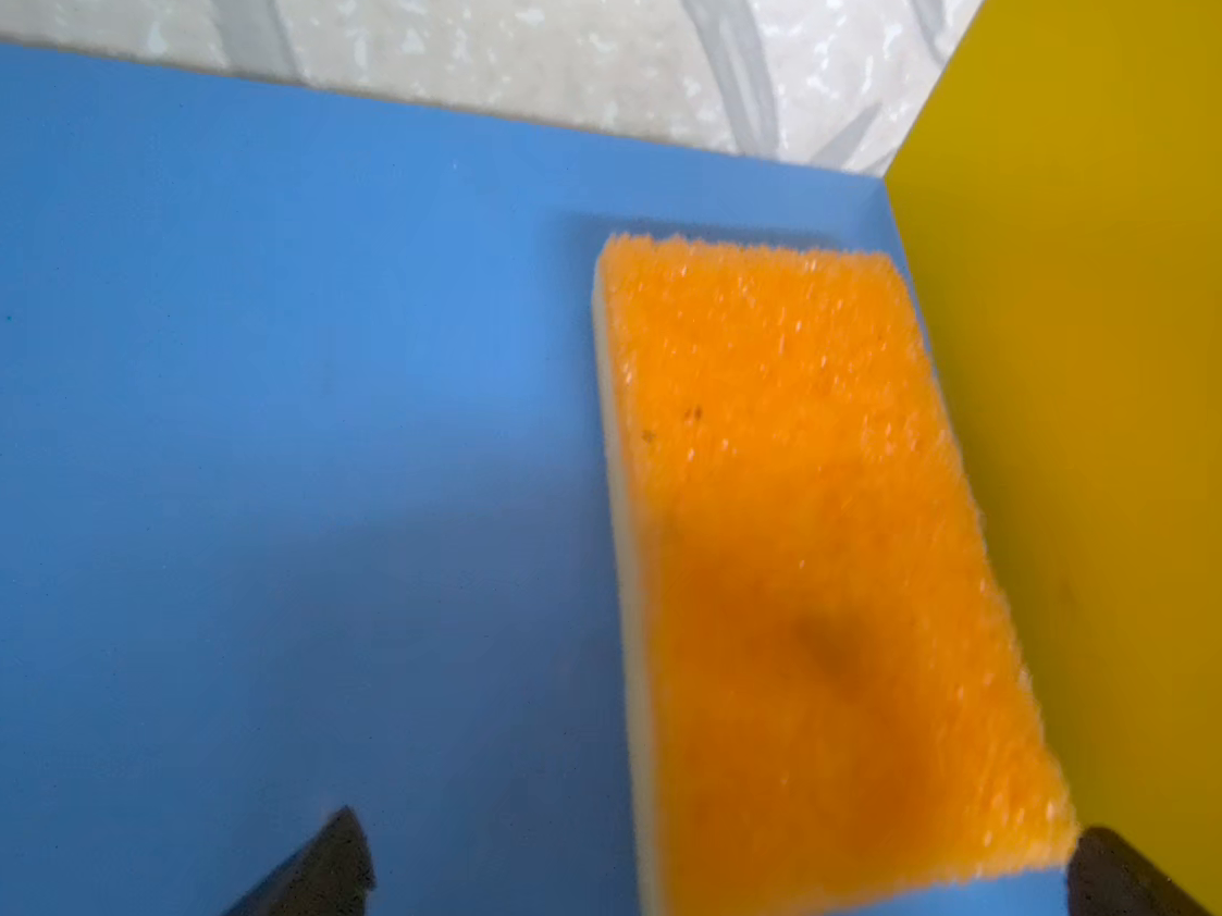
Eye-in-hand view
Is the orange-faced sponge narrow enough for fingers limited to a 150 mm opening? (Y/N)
Y

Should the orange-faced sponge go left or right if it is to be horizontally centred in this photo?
Left

